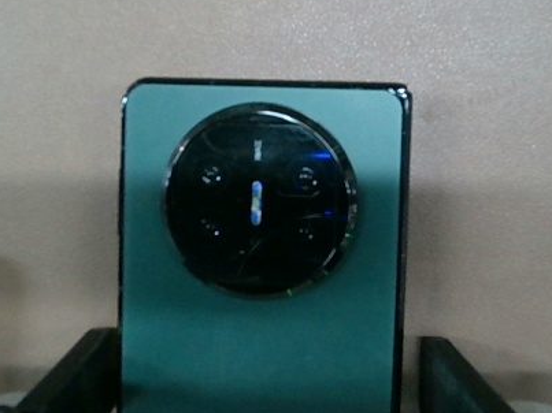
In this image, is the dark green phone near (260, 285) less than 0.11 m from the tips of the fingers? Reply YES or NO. YES
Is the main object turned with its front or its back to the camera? Its back is turned to the camera.
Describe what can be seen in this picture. A green phone with a large round black camera module is seen against a plain beige surface, with black gripper fingers at the lower left and right.
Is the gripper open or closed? It is open.
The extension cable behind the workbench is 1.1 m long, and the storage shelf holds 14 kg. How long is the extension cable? 1.1 m
